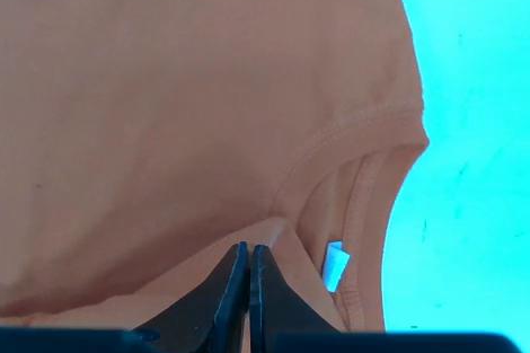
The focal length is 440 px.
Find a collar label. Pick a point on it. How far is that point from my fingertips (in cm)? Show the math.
Where the fingertips would meet: at (249, 256), depth ≈ 14.9 cm
Collar label: at (333, 264), depth ≈ 28.5 cm
Forward = object depth − fingertip depth = 28.5 − 14.9 = 13.6 cm
Right of the fingertips ≈ 4.8 cm
Down from the fingertips ≈ 2.0 cm
Total distance = √(forward² + right² + down²) = √(13.6² + 4.8² + 2.0²) = 14.6 cm
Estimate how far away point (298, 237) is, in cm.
27.9
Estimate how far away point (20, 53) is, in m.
0.250
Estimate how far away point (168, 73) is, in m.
0.256
